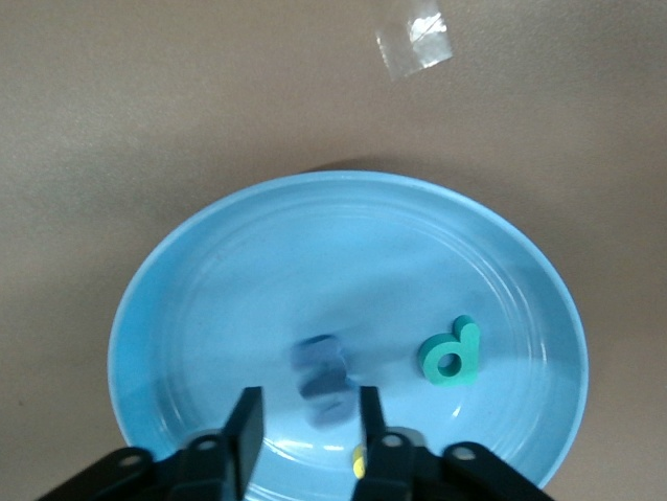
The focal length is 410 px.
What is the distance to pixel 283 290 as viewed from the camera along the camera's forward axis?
0.173m

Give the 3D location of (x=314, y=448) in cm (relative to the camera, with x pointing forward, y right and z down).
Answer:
(20.1, -1.0, 9.9)

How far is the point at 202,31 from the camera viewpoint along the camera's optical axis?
0.146 metres

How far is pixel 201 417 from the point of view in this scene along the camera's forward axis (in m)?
0.193

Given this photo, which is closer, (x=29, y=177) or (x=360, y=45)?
(x=360, y=45)

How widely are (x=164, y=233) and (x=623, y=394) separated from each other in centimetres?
22.5

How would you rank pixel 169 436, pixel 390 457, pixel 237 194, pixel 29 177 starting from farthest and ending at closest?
pixel 169 436
pixel 29 177
pixel 237 194
pixel 390 457

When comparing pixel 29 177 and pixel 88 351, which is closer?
pixel 29 177

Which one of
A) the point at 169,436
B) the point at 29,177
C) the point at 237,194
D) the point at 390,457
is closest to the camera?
the point at 390,457

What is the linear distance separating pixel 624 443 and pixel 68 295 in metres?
0.279

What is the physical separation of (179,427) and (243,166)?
0.126 metres

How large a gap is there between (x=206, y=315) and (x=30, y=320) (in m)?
0.089

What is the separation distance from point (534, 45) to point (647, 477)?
220 millimetres

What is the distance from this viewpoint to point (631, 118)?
0.492 ft

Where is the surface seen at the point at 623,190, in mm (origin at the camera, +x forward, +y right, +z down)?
(159, 115, -24)

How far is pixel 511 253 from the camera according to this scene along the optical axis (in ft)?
0.494

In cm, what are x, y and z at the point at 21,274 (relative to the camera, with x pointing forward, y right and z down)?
(18.2, -14.1, 1.1)

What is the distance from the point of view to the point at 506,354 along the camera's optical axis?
176 millimetres

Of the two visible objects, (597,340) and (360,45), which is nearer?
(360,45)

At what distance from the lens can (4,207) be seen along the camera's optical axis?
0.564 ft

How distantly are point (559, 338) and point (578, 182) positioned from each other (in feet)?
0.205

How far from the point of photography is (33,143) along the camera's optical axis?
0.162m

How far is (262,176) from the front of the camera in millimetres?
163
